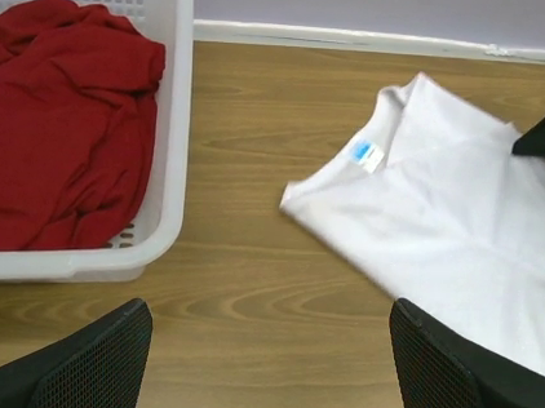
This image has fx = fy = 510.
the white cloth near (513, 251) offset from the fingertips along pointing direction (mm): 212
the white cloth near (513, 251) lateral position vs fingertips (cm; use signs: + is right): 21
